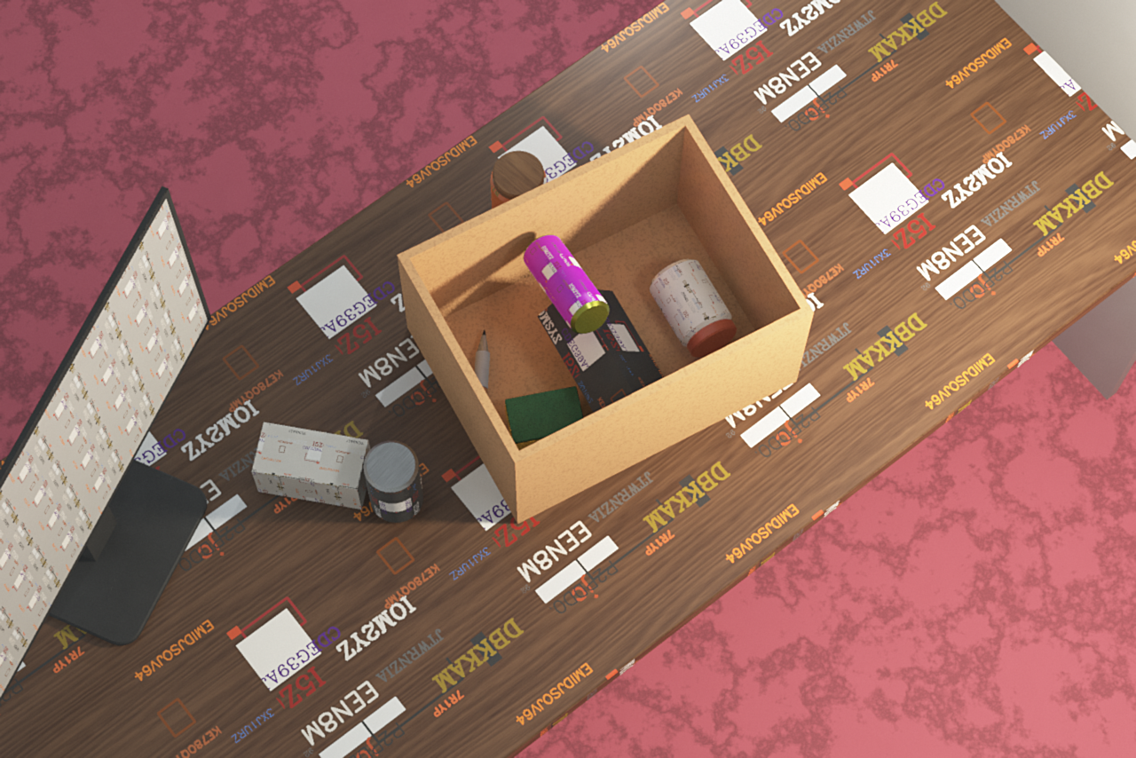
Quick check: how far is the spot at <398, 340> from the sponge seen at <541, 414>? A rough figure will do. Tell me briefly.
About 0.2 m, straight-line.
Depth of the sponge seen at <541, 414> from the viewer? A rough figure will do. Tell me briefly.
Depth: 3.0 m.
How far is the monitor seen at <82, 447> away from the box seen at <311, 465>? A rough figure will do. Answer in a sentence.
I'd say 0.3 m.
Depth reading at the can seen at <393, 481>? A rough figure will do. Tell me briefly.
About 2.8 m.
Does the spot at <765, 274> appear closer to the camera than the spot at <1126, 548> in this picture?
yes
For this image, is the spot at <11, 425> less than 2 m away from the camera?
no
